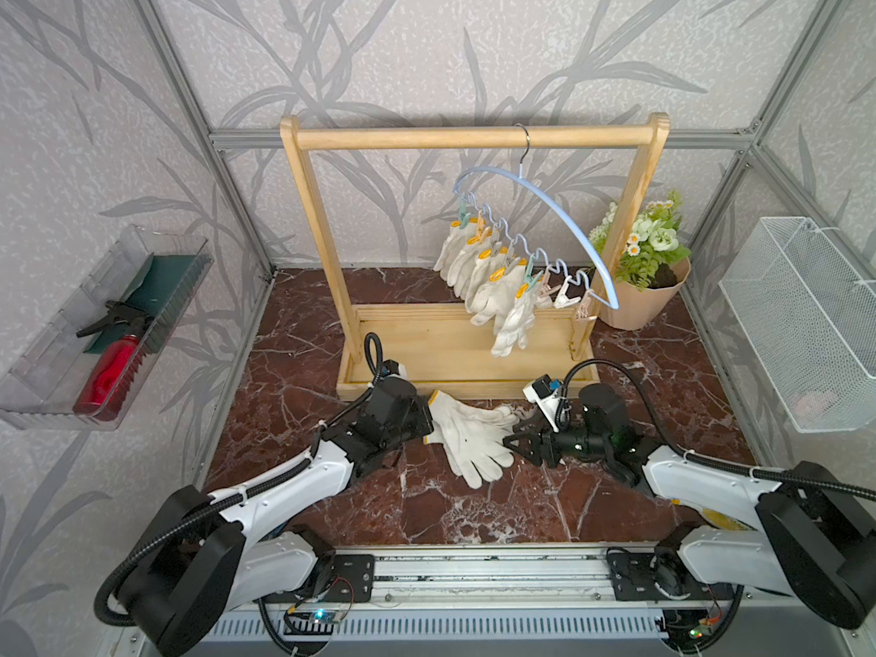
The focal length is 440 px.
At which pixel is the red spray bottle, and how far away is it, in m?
(104, 391), 0.571 m
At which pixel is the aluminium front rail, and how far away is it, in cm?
(435, 606), 73.0 cm
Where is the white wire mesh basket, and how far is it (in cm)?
(839, 363), 62.9 cm
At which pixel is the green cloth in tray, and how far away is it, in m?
(154, 293), 0.738 m
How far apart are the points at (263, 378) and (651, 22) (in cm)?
108.2
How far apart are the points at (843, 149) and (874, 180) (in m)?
0.090
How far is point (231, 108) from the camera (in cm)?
92.1
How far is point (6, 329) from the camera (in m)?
0.555
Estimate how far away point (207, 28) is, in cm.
80.9
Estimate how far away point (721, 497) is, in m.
0.523
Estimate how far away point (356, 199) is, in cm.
110.7
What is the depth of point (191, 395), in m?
0.932
